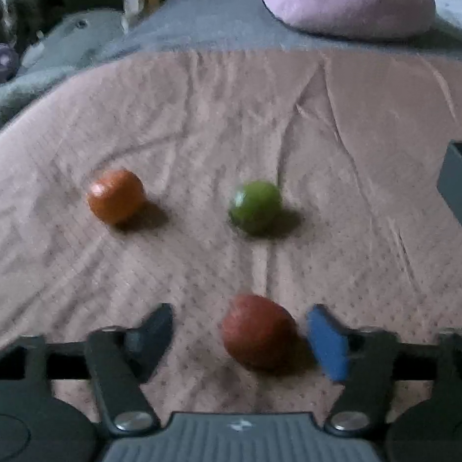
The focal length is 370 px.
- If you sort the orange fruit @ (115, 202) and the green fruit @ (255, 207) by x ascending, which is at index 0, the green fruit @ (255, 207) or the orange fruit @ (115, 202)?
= the orange fruit
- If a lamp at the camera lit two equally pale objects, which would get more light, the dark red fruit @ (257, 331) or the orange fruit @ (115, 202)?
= the dark red fruit
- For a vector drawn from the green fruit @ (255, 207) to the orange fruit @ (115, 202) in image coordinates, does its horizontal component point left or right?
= left
